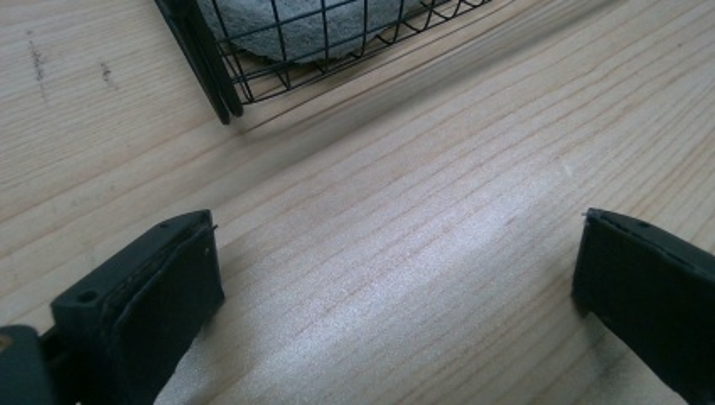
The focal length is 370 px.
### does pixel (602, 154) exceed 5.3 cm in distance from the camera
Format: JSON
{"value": true}

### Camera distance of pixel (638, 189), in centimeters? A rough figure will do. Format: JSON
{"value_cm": 11}

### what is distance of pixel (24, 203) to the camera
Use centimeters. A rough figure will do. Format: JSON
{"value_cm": 11}

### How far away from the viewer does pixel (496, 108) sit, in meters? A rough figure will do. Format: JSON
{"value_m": 0.12}

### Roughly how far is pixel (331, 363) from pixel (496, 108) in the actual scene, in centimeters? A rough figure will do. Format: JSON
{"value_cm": 10}

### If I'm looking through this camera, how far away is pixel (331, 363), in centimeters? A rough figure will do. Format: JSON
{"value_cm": 9}

